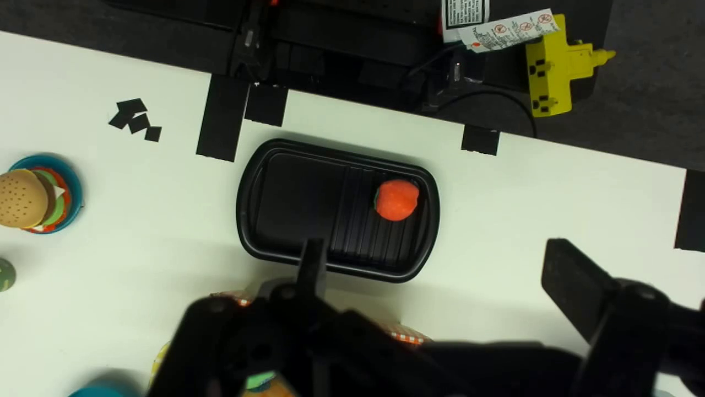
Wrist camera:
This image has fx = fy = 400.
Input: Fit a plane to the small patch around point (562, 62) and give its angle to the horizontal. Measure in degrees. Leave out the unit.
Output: 16
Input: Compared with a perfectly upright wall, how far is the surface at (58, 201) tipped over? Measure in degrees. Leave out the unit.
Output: 10
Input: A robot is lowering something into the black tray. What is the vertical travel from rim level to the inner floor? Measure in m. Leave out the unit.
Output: 0.03
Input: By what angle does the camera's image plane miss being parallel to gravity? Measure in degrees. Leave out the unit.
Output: 86
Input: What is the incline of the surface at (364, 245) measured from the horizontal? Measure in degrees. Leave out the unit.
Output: 2
